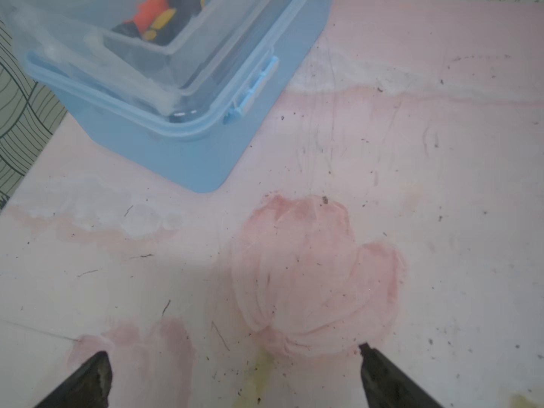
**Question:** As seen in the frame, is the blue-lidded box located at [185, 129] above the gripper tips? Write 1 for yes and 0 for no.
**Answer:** 1.

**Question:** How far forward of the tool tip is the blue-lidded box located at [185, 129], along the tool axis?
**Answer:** About 3.1 inches.

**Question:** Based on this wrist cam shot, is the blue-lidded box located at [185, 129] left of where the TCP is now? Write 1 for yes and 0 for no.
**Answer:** 1

